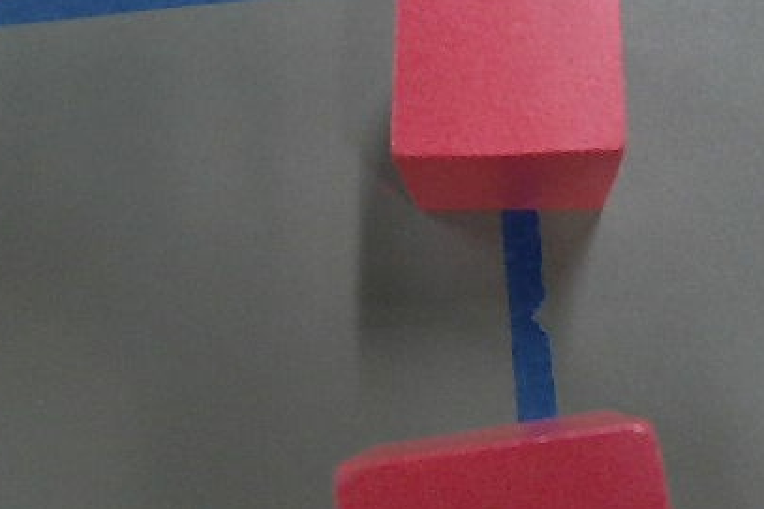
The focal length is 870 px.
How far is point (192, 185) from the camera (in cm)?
24.3
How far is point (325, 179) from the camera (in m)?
0.239
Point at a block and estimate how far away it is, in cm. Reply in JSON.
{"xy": [509, 121], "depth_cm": 18.7}
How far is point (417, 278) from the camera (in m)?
0.231
